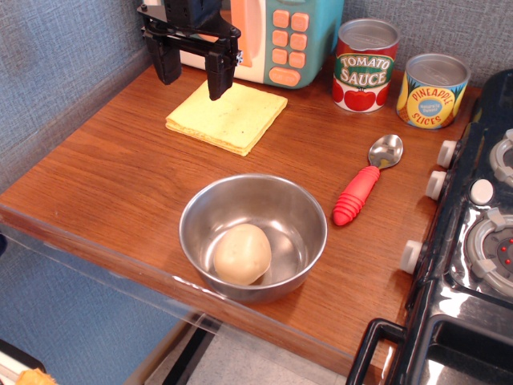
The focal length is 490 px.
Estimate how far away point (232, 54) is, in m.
0.41
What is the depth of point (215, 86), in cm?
42.6
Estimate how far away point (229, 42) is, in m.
0.40
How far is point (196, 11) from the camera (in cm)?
39.5
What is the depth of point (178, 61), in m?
0.46
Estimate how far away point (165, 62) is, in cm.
44.8
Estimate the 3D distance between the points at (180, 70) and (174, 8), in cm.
8.5
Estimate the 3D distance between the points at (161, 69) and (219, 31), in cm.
7.8
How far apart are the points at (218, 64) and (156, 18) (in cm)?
6.8
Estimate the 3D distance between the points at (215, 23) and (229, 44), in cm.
2.1
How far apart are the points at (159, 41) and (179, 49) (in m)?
0.02
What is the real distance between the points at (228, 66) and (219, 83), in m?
0.02
